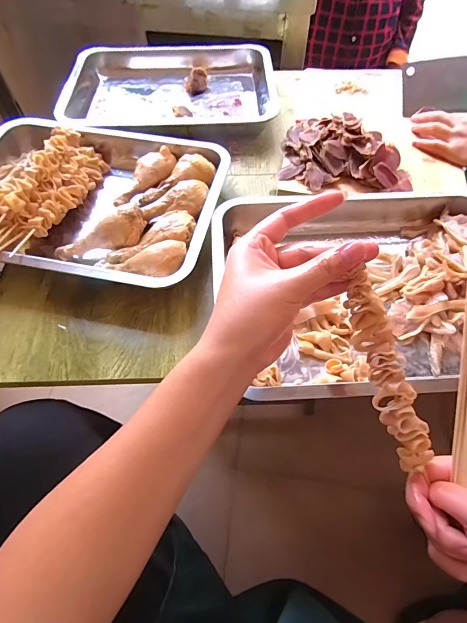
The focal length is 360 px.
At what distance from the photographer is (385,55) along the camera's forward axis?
125.1 cm

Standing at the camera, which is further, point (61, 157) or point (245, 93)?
point (245, 93)

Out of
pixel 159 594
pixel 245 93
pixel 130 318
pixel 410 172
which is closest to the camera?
pixel 159 594

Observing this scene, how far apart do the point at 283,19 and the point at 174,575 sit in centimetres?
94.8

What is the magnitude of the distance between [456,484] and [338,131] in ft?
1.482

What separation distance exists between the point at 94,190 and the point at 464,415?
1.718 feet

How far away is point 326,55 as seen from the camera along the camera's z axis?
48.76 inches

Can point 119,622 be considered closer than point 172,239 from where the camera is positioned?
Yes

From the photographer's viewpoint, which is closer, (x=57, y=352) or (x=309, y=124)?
(x=57, y=352)

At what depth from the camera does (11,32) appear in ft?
2.911

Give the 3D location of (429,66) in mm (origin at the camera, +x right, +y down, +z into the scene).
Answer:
(315, -394, 573)

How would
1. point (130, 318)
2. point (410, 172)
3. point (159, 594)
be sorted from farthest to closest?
point (410, 172)
point (130, 318)
point (159, 594)

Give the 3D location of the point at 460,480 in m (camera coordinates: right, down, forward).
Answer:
(0.171, 0.128, 0.269)

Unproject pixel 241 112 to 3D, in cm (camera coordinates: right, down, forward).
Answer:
(1.5, -35.5, 63.6)

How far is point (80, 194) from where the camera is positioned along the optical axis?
488 millimetres

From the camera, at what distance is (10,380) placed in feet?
1.207

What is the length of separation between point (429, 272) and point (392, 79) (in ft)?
1.425

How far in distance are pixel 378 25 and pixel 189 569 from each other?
154.0cm

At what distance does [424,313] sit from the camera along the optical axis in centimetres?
39.4

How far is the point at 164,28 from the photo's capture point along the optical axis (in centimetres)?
78.1

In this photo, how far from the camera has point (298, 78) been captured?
694mm

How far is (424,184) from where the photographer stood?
1.646 feet

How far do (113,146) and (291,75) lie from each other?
388 mm
